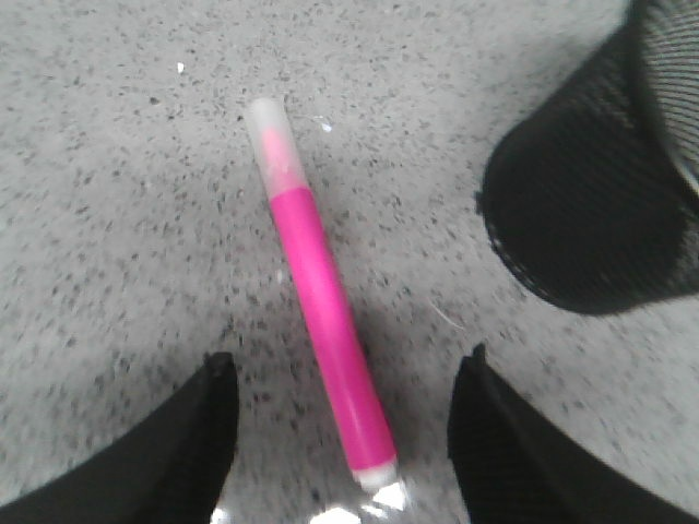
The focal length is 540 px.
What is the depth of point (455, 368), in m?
0.191
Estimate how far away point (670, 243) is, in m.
0.133
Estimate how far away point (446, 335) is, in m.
0.193
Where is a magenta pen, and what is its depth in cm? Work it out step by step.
Position in the image: (365, 433)
Edges: (263, 99), (381, 486)
Size in the image = √((381 − 263)² + (486 − 99)²) = 405 px
True size ≈ 13.8 cm
Distance = focal length × true size / size in the image = 540 × 13.8 / 405 = 18.4 cm
